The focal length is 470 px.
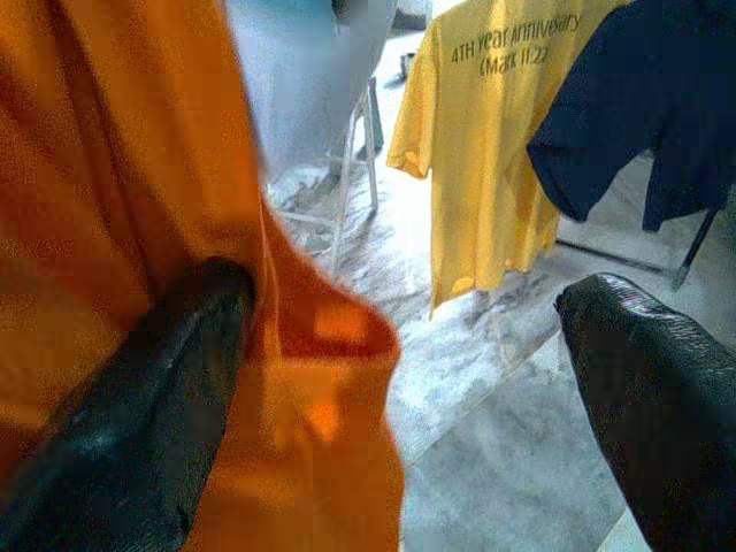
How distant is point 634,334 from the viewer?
0.243 ft

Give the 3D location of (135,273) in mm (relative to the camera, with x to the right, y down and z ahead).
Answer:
(-45, 0, 90)

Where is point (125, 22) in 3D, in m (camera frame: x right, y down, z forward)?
(-0.038, -0.039, 0.073)

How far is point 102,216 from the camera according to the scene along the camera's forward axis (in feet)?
0.276

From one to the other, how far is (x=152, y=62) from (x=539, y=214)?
0.920 meters

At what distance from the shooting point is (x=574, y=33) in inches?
29.43

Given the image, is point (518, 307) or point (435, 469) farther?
point (518, 307)

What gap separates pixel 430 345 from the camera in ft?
3.341

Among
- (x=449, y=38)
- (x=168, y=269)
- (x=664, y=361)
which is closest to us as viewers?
(x=664, y=361)

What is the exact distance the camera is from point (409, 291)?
113.6 centimetres

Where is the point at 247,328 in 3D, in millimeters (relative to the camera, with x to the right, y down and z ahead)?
(-23, 11, 88)

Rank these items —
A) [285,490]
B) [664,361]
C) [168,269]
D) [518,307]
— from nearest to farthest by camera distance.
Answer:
1. [664,361]
2. [168,269]
3. [285,490]
4. [518,307]

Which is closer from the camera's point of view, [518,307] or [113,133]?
[113,133]

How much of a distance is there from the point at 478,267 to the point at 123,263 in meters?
0.912

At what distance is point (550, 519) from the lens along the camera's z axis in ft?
2.583

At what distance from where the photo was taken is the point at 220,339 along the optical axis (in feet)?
0.260

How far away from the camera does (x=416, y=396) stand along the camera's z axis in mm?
937

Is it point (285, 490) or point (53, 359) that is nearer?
point (53, 359)

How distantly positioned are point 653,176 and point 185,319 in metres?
0.879

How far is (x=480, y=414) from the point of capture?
0.911 meters

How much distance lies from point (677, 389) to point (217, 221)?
0.268 ft

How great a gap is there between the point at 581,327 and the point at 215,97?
8.2cm

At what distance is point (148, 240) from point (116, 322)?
1.7 centimetres
